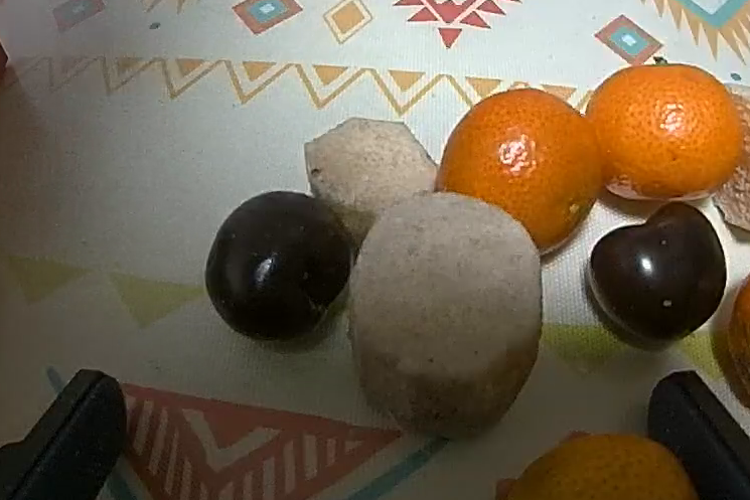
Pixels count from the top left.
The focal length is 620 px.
width of the dark glossy plum @ (279,261) in scene	25 mm.
the smaller pale chunk @ (368,165) depth value	124 mm.
